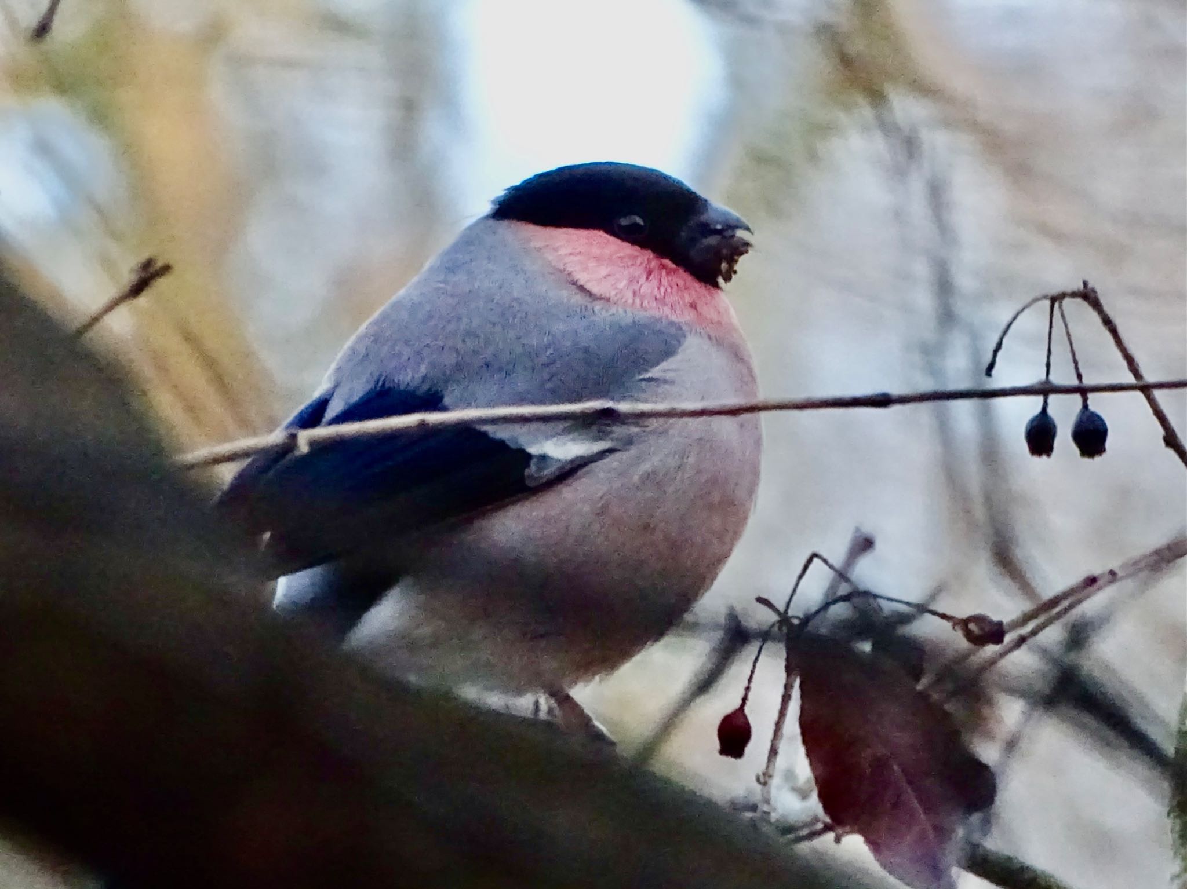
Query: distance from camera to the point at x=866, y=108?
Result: 53.2cm
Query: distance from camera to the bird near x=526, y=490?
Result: 37.6cm
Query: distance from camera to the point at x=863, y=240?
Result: 55.9cm
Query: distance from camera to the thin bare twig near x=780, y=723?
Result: 34.7cm
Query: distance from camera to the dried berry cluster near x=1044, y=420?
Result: 36.9cm
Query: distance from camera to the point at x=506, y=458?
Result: 37.8cm
